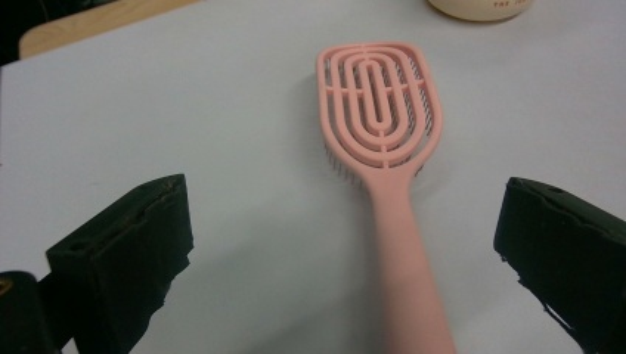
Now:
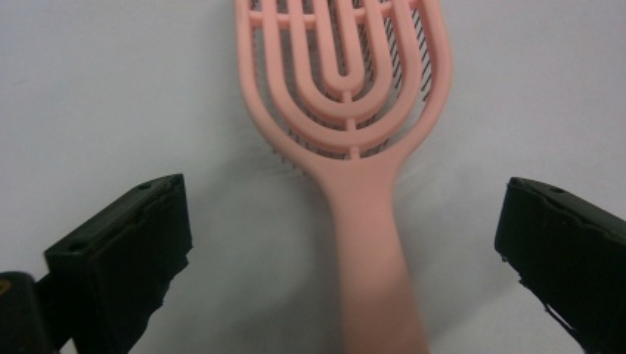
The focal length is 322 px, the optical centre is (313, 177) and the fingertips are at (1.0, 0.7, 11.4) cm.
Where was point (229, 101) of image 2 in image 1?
[304, 138]
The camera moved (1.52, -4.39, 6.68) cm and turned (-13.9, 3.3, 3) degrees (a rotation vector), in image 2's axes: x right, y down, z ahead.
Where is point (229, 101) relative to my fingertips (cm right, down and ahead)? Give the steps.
In image 1: (304, 138)
Lens distortion: small
Without the rotation = (304, 138) rotated by (13.9, -3.3, -3) degrees = (280, 55)
Parallax in x = 280 - 229 = 51 px
Pixels from centre = 280 - 313 = -33 px
Depth = (focal length * move right - pixels from centre * move ahead) / parallax = (322 * 1.52 - (-33) * 6.68) / 51 = (489.44 - (-220.44)) / 51 = 709.88 / 51 = 13.9 cm
Right of the camera = (x - centre x) * depth / focal length = (229 - 313) * 13.9 / 322 = -3.6 cm
Down from the camera = (y - centre y) * depth / focal length = (101 - 177) * 13.9 / 322 = -3.3 cm
Offset = (right, down, depth) - fingertips = (-3.6, -3.3, 13.9) - (1.0, 0.7, 11.4) = (-4.6, -4.0, 2.5) cm
Between the fingers? no
